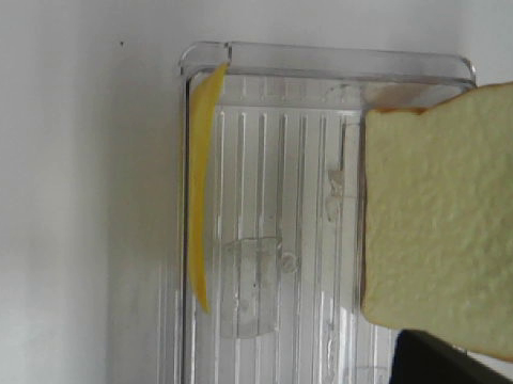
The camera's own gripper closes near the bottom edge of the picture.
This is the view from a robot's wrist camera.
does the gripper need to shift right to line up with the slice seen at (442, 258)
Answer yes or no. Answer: yes
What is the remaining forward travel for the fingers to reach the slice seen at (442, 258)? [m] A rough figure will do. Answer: Estimated 0.10 metres.
